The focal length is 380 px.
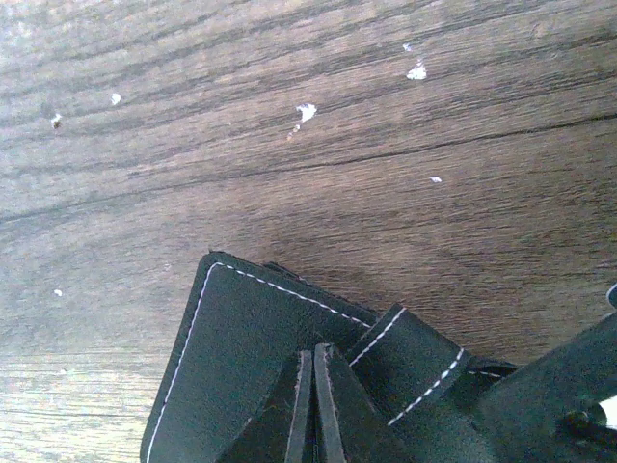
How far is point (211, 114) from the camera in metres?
0.120

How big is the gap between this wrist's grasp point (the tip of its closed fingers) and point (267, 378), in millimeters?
14

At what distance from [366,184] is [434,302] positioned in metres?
0.038

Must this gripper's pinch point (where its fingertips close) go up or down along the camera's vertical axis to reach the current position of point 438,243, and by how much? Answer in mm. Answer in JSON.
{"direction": "up", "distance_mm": 32}

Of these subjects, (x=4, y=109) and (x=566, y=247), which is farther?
(x=4, y=109)

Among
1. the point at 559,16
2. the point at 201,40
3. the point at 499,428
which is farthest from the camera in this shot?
the point at 201,40

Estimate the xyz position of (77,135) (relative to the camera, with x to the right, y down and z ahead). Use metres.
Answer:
(-0.084, -0.035, 0.133)

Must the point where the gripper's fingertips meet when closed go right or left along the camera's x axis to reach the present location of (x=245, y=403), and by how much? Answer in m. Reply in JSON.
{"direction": "left", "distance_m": 0.019}

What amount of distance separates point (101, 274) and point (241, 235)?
56mm

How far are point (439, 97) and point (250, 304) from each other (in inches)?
3.00

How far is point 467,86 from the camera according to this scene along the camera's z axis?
0.335ft

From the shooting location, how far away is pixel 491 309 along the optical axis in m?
0.103

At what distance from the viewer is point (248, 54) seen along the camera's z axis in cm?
11.7

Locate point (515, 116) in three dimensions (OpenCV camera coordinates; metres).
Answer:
(0.054, -0.031, 0.099)

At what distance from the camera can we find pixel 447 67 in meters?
0.103

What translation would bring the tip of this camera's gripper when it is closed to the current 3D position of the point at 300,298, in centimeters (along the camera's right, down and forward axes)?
(-0.4, -1.8, 0.2)

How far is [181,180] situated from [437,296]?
0.088 metres

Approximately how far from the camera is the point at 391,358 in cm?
9.1

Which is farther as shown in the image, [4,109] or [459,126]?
[4,109]

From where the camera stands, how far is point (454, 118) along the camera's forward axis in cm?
10.3

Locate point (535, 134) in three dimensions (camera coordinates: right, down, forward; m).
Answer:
(0.059, -0.026, 0.098)

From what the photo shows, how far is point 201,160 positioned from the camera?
122 millimetres

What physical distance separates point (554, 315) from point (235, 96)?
4.38 inches

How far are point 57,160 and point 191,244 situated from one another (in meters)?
0.062

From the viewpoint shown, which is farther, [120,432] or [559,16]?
[120,432]

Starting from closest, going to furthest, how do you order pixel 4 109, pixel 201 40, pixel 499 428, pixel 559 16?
pixel 499 428 < pixel 559 16 < pixel 201 40 < pixel 4 109

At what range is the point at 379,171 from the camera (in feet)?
0.356
